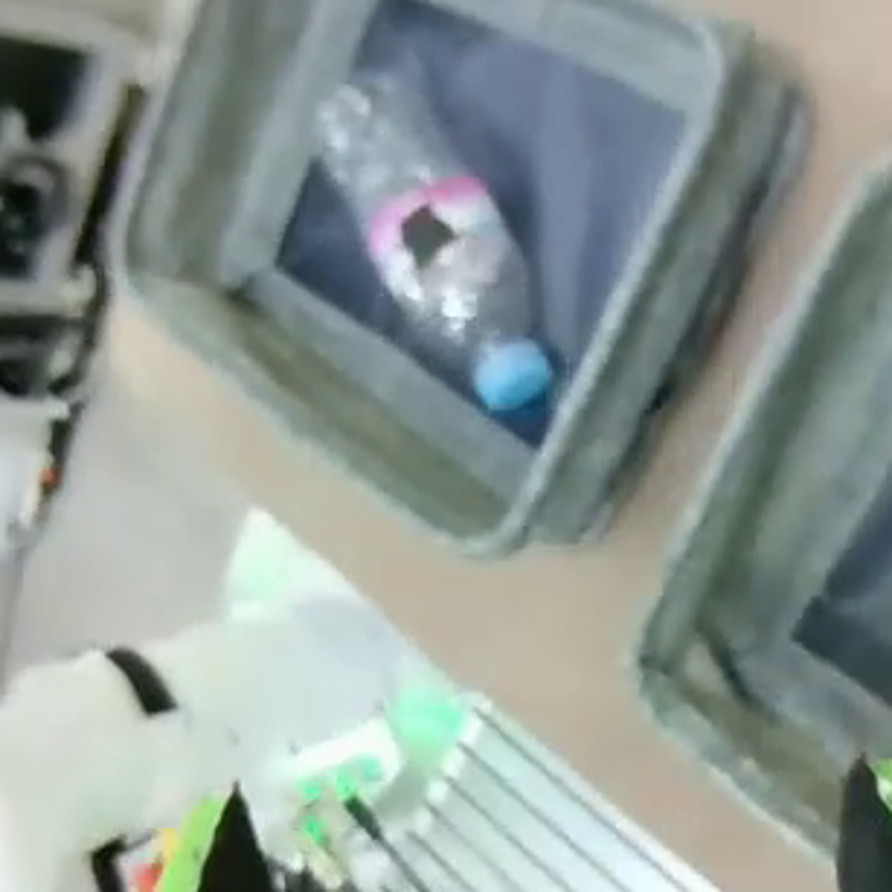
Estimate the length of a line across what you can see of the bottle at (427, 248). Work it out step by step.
True span ~ 6.0 cm
Endpoints: (378, 274), (499, 210)
Span in pixels = sqrt((499 - 378)**2 + (274 - 210)**2) = 137 px
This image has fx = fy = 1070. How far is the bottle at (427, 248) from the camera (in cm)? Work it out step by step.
Distance from the camera = focal length * true span / span in pixels = 1070 * 6.0 / 137 = 46.9 cm
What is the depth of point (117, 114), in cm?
199.1
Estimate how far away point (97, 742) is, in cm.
54.4
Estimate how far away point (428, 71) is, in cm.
48.7
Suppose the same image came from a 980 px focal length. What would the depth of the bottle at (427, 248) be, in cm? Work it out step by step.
Distance from the camera = focal length * true span / span in pixels = 980 * 6.0 / 137 = 42.9 cm
